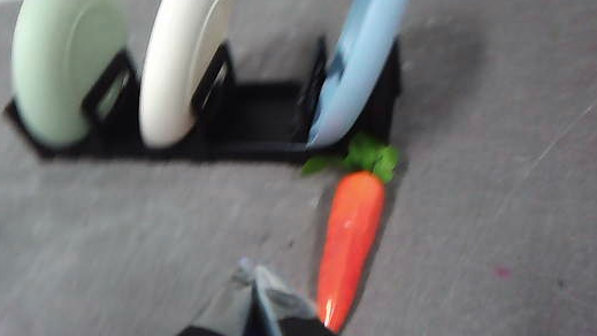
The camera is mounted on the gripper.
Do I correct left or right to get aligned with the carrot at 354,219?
For the carrot at 354,219, it's right.
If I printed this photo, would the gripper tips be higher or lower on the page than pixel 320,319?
The gripper tips are higher in the photo.
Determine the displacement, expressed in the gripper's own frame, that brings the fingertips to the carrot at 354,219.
Move the gripper 3.0 inches to the right, 4.0 inches down and 9.5 inches forward.
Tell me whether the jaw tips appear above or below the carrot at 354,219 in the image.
The jaw tips appear below the carrot at 354,219 in the image.
